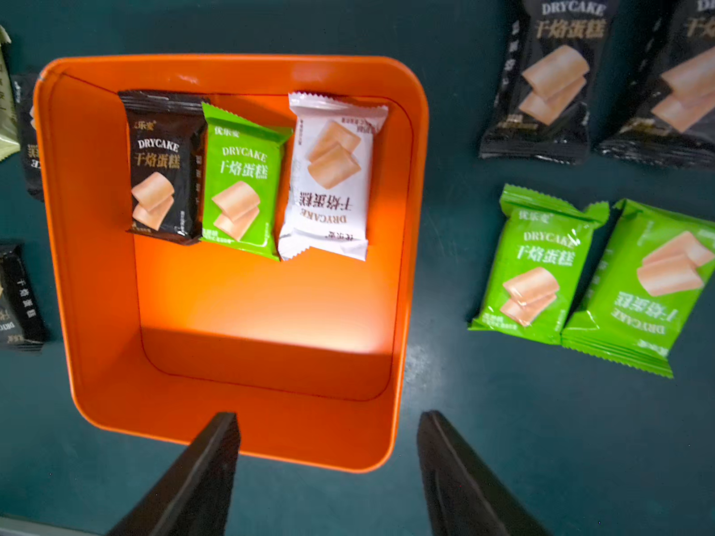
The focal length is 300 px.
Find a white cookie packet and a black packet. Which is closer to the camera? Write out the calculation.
White cookie packet: at (336, 131), depth ≈ 16.6 cm
Black packet: at (560, 28), depth ≈ 14.4 cm
Comparison: 14.4 < 16.6
Answer: black packet
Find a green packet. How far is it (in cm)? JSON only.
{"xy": [545, 240], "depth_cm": 16.4}
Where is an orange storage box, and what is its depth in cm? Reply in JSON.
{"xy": [202, 330], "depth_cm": 22.0}
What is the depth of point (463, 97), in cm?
17.0
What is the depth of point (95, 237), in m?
0.179
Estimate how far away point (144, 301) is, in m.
0.222
